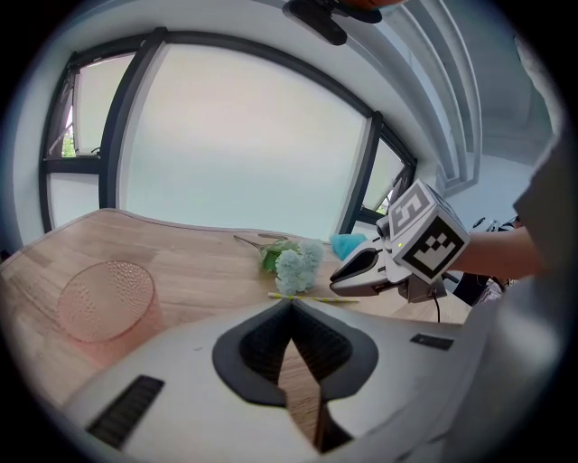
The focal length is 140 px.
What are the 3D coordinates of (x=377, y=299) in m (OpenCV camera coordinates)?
(0.214, 0.166, 0.269)

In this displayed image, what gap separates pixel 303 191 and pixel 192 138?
730 millimetres

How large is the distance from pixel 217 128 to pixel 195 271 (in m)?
0.74

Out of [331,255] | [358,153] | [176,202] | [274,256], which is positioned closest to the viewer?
[274,256]

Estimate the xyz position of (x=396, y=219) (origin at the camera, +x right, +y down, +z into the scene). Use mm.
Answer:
(128, -13, 135)

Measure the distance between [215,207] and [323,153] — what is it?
78.1 centimetres

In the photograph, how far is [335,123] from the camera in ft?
2.59

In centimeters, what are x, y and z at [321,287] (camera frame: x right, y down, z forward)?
(7.3, 12.5, 28.1)

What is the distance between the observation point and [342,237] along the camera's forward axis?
1.636 ft

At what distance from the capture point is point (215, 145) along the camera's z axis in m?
0.60

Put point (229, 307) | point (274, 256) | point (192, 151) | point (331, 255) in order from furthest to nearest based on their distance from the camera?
1. point (192, 151)
2. point (331, 255)
3. point (274, 256)
4. point (229, 307)

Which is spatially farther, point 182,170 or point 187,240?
point 182,170

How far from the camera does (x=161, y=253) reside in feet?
0.72

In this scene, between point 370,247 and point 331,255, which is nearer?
point 370,247

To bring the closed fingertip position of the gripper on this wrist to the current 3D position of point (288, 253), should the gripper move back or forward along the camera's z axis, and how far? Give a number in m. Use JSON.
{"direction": "forward", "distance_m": 0.113}

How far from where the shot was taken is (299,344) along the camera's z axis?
0.09 metres

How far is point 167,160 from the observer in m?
0.54

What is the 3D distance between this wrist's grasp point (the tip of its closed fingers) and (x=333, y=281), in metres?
0.12

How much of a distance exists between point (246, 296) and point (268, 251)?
0.350 ft

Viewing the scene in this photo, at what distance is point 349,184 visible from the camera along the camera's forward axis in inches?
40.14

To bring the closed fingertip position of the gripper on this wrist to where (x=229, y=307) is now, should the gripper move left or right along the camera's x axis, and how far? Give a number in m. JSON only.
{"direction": "left", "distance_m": 0.092}

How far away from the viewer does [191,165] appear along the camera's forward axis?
1.958ft

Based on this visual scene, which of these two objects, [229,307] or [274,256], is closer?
[229,307]

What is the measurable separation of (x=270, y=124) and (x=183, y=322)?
0.90 metres

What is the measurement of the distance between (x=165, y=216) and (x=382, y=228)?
95.4cm

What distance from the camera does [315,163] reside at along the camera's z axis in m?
0.85

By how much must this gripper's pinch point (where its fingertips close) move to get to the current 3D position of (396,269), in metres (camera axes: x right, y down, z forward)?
(0.114, -0.010, 0.016)
